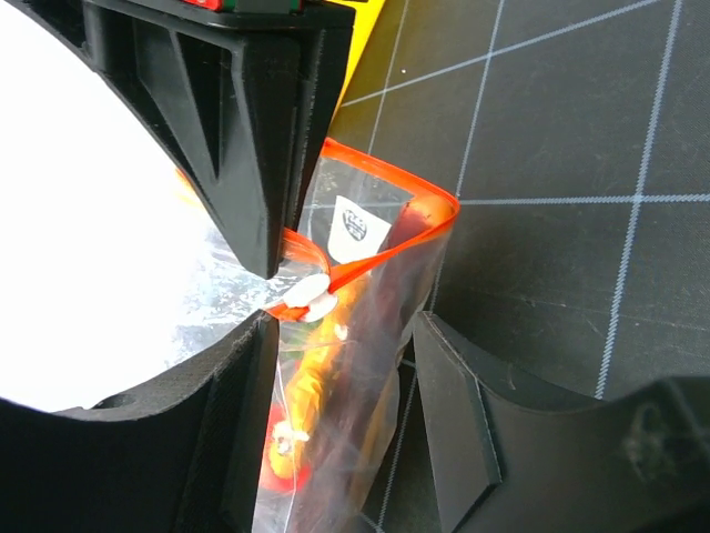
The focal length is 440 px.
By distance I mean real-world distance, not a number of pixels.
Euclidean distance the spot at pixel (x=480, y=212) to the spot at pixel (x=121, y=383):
0.625 m
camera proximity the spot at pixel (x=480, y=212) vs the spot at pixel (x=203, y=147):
the spot at pixel (x=203, y=147)
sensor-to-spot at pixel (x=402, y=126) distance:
0.348 m
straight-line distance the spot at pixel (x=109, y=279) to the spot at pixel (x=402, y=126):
0.511 m
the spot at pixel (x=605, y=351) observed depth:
0.194 m
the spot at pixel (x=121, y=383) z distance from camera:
0.662 m
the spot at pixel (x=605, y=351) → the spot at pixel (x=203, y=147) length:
0.185 m
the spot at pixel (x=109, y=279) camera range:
0.637 m
